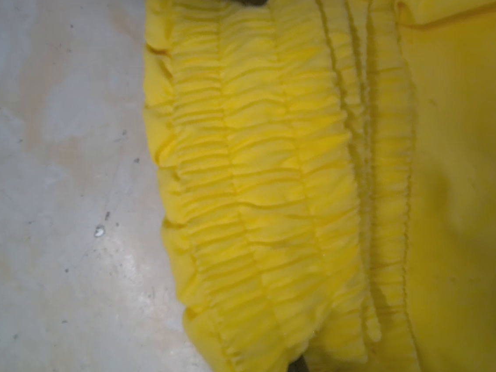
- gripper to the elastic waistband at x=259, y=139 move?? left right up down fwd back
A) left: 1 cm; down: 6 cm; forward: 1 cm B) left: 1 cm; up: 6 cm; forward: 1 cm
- B
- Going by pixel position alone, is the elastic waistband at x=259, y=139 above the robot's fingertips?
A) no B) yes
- B
